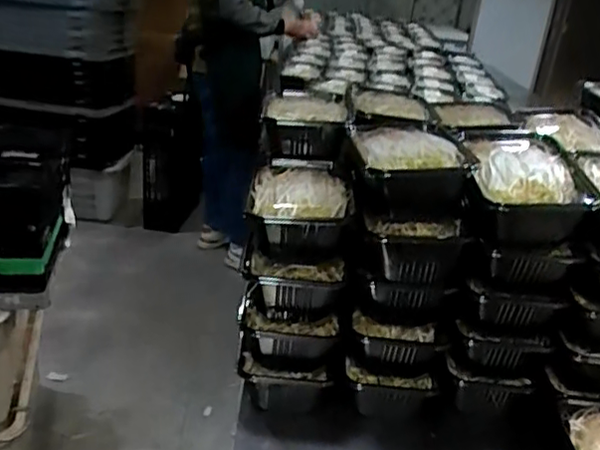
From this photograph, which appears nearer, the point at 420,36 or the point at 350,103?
the point at 350,103

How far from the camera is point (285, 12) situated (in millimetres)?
1958

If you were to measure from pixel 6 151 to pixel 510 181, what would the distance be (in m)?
1.110

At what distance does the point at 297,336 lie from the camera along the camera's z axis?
67.0 cm

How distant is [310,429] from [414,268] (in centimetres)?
24.0

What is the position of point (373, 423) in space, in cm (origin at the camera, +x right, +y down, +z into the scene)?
(8.9, 24.0, 73.9)

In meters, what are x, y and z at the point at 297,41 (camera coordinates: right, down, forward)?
(-0.009, -0.573, 1.905)

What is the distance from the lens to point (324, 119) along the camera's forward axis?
0.769 meters

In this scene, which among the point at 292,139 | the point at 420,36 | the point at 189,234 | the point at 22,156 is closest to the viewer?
the point at 292,139

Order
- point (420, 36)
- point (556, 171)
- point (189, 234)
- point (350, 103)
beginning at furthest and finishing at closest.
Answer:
point (189, 234) → point (420, 36) → point (350, 103) → point (556, 171)

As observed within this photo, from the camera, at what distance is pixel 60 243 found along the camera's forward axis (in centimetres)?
146.2

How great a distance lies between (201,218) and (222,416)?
3.576 ft

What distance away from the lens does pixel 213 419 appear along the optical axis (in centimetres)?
177.0

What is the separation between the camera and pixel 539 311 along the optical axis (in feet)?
2.211

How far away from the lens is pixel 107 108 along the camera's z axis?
249.3 centimetres

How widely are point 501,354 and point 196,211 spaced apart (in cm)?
210.7

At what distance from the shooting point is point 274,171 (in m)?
0.735

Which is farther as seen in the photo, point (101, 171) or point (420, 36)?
point (101, 171)

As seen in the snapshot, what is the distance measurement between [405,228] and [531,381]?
26.1cm

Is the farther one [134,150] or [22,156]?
[134,150]

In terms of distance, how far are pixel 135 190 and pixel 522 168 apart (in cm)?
241.9

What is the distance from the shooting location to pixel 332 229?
62.5cm

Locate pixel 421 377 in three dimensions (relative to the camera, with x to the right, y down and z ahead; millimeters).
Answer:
(144, 182, 726)
